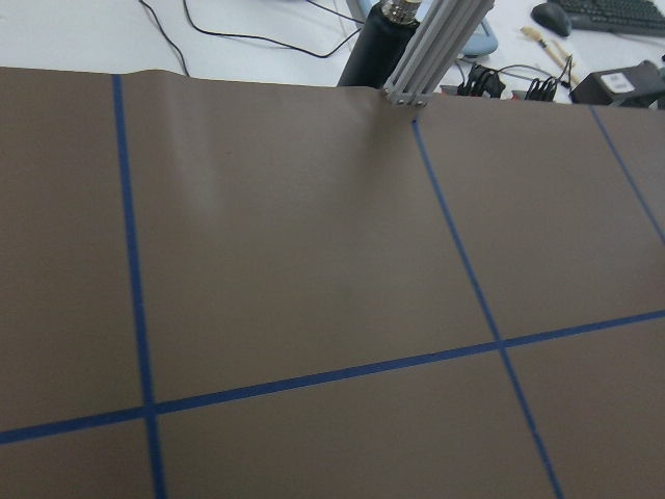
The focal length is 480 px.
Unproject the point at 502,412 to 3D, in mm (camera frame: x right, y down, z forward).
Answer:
(193, 182, 550)

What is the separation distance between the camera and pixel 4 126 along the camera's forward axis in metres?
0.514

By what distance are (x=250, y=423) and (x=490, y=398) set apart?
0.275 metres

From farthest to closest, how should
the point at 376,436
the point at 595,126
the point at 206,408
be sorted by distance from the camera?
the point at 595,126 → the point at 376,436 → the point at 206,408

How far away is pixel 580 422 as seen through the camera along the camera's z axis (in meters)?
0.576

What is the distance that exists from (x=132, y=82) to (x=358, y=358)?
426mm

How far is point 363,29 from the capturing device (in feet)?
2.324

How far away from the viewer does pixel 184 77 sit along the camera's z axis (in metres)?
0.615

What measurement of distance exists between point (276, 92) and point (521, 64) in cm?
66.7

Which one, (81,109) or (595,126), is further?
(595,126)

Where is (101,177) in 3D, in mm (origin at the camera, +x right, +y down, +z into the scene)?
(-251, -81, 524)

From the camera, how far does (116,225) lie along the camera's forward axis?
506 millimetres

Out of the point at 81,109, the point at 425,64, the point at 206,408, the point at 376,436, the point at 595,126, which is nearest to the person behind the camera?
the point at 206,408

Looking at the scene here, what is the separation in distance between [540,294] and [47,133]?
63.0 centimetres

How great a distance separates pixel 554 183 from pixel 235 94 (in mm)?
500

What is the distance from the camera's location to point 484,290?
620 millimetres

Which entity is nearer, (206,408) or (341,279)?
(206,408)

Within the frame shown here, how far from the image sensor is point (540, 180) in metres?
0.751

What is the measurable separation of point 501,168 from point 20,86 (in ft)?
2.098

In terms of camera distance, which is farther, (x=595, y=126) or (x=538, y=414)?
(x=595, y=126)

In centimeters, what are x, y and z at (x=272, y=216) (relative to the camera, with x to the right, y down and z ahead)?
(-7.1, -4.2, 57.0)

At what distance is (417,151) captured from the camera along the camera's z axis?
2.272 ft

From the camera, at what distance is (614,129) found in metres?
0.881
